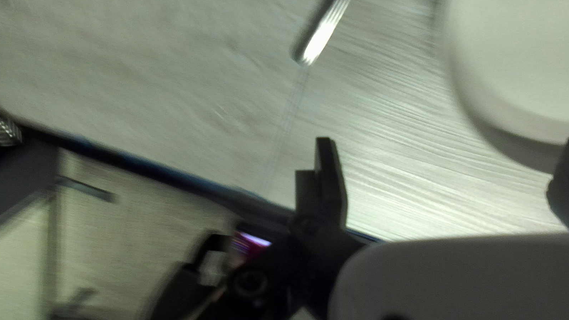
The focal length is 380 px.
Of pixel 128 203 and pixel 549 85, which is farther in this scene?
pixel 128 203

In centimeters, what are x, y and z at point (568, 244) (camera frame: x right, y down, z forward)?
(6.1, 1.8, 8.2)

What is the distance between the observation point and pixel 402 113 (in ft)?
1.044

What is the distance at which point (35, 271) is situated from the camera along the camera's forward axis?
80.90 inches

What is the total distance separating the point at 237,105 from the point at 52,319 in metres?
2.491

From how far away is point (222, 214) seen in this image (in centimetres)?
40.9

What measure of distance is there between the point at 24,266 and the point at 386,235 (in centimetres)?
228.0

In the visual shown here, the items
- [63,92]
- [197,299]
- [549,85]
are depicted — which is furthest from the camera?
[197,299]

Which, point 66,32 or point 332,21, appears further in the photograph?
point 66,32

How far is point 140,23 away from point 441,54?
0.785 ft

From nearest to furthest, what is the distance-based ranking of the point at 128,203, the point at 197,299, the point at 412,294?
the point at 412,294
the point at 197,299
the point at 128,203

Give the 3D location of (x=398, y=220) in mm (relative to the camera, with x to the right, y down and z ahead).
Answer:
(111, 59, 375)

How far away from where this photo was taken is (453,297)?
7.2 centimetres

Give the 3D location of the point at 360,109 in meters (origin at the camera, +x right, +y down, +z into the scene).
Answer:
(0.064, -0.043, 0.323)

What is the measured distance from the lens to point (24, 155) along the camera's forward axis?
1.385 ft

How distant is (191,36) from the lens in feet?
1.037

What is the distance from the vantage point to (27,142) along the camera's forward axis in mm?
410

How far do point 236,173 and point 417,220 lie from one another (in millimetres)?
181

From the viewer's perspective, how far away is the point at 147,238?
1817 mm

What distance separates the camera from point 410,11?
27.6 centimetres

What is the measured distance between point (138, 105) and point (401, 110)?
0.782 ft

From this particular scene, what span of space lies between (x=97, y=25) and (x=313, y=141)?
0.694 feet

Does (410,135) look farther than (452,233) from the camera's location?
No
